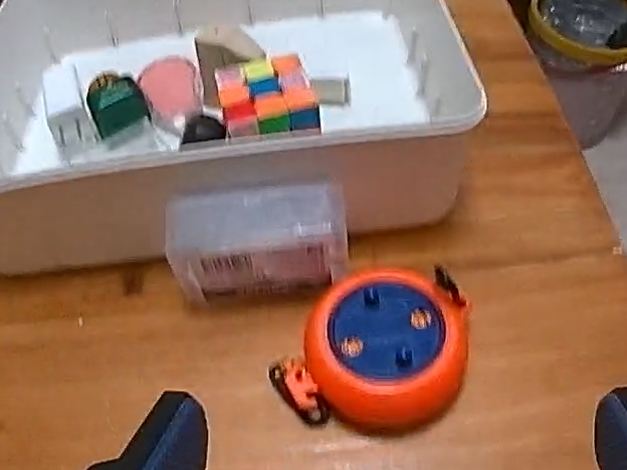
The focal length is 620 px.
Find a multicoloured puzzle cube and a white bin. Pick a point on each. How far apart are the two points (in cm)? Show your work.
Multicoloured puzzle cube: pixel (268, 97), depth ≈ 34.2 cm
White bin: pixel (28, 215), depth ≈ 27.9 cm
Offset across the image ≈ 13.5 cm
Depth offset = 34.2 − 27.9 = 6.3 cm
Total distance = √(offset across the image² + depth offset²) = √(13.5² + 6.3²) = 14.9 cm
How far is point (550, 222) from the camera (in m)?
0.36
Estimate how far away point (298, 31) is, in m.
0.47
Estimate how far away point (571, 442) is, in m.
0.28
